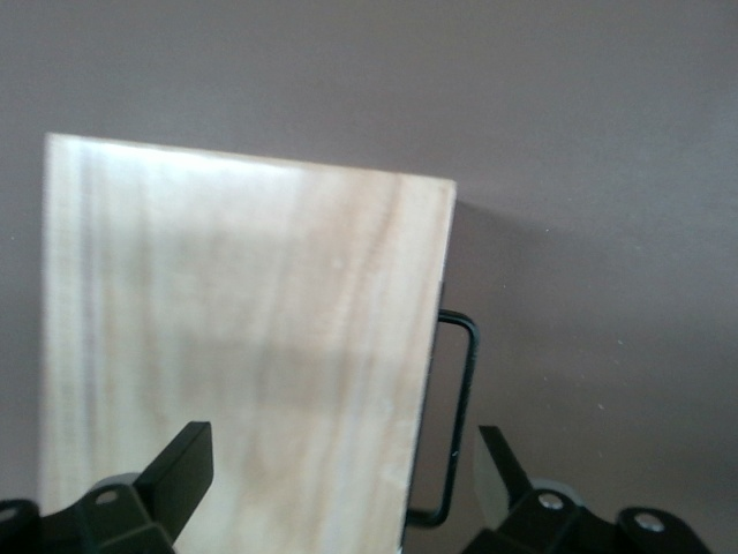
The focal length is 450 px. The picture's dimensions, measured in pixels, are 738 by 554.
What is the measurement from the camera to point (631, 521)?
9.7 cm

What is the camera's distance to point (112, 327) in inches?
11.49

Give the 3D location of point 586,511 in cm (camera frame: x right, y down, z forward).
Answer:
(5.1, 5.5, 10.7)

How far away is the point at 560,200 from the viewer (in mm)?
440

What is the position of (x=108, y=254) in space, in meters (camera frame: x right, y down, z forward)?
(-0.170, -0.018, 0.286)

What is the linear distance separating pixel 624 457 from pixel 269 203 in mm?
443

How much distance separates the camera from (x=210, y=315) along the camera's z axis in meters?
0.280

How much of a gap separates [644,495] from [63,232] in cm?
57.6

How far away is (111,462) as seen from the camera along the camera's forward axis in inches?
12.08

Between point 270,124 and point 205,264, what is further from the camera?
point 270,124

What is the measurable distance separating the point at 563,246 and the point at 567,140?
10.3 centimetres

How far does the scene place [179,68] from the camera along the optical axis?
0.480 m

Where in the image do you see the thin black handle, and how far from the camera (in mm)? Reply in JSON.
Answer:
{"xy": [461, 414], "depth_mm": 482}

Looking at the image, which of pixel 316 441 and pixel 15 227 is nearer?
pixel 316 441

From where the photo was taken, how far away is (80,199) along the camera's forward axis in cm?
28.4

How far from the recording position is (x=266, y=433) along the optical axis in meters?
0.285

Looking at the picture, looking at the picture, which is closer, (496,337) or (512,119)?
(512,119)

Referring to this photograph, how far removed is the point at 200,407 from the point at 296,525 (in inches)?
3.93
